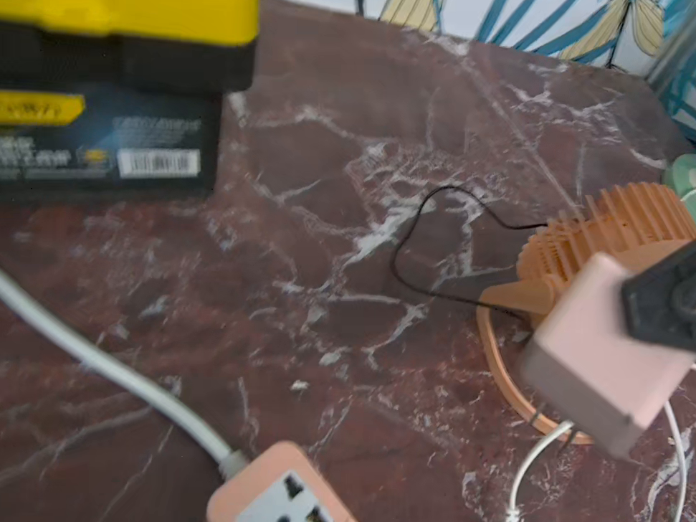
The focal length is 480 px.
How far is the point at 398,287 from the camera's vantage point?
36.9 centimetres

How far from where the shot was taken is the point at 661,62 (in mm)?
736

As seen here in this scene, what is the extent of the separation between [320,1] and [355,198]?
0.299 metres

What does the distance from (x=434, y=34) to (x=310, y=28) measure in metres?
0.163

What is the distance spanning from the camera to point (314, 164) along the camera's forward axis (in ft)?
1.380

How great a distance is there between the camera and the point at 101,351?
0.964 ft

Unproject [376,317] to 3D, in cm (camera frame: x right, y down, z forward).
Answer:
(2.4, 3.8, 34.9)

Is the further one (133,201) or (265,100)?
(265,100)

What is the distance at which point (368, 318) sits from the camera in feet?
1.136

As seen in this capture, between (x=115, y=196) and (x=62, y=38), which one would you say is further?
(x=115, y=196)

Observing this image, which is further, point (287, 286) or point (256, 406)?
point (287, 286)

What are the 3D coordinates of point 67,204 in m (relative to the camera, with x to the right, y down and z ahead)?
(-0.166, -0.031, 0.346)

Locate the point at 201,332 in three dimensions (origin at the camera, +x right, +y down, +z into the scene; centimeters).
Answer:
(-8.3, 4.1, 31.6)

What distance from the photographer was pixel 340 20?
0.556 meters

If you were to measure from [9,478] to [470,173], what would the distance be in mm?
388

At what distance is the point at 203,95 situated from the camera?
0.974ft

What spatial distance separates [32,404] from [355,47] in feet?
1.361

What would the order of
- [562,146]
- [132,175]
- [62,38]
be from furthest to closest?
[562,146]
[132,175]
[62,38]

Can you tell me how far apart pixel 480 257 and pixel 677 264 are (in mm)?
294

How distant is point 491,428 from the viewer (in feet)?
1.045

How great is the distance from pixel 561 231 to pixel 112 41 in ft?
0.854

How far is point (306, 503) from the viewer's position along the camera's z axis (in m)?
0.243

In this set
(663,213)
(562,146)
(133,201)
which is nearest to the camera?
(663,213)
